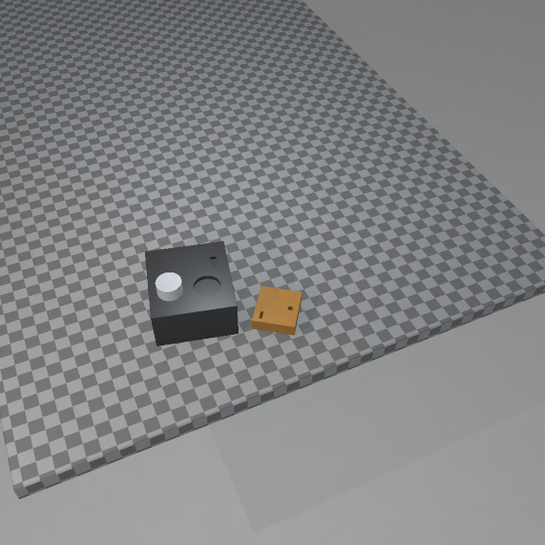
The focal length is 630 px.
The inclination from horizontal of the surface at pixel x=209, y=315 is 90 degrees.
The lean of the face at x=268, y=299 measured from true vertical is 90 degrees.
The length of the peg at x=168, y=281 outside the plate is 2.2 cm.
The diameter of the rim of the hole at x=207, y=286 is 4.3 cm.
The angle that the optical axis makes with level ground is 48 degrees.
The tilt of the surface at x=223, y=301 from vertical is 90 degrees.
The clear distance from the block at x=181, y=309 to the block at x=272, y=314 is 2.2 cm.
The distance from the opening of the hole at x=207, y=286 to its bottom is 0.7 cm.
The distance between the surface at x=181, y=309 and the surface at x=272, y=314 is 14.6 cm.
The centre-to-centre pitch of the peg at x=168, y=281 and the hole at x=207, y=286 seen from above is 5.7 cm.
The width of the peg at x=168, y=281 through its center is 3.9 cm.
